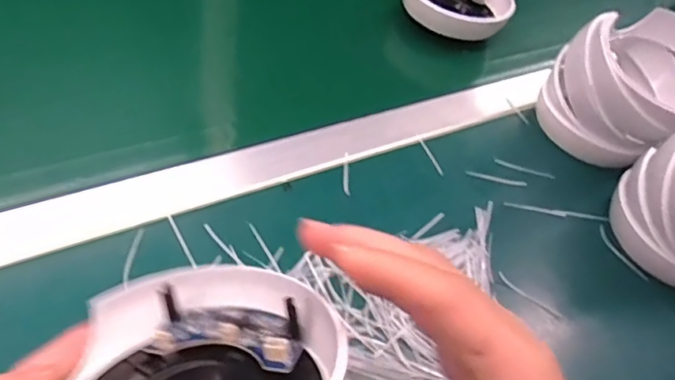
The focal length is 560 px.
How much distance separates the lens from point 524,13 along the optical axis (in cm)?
153.7

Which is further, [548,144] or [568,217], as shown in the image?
[548,144]

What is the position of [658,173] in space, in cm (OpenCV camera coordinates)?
(23.4, -1.1, 41.5)

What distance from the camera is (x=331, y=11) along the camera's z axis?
100.9 centimetres

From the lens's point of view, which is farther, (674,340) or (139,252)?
(674,340)

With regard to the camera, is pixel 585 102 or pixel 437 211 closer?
pixel 437 211

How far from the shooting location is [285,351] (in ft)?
0.680

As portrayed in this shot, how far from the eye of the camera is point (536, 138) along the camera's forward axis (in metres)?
0.524

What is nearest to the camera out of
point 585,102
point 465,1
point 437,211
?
point 437,211

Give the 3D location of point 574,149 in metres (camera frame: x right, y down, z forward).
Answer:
(0.211, -0.035, 0.507)

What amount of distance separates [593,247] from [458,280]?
32.0 centimetres

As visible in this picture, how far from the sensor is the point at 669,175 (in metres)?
0.403

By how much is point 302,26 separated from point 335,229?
2.926 ft

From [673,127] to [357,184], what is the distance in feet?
0.817

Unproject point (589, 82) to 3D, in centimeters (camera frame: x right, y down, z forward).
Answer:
(20.6, -8.7, 46.9)

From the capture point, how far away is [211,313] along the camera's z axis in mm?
239

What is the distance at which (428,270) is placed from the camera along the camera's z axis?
0.570 feet

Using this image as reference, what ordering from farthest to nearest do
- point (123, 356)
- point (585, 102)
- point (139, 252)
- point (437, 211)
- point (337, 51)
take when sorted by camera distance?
1. point (337, 51)
2. point (585, 102)
3. point (437, 211)
4. point (139, 252)
5. point (123, 356)

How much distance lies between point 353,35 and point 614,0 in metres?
0.780

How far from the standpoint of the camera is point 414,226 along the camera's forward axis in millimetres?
417

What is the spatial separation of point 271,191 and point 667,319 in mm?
307

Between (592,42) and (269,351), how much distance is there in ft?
1.291

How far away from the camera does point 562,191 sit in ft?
1.577
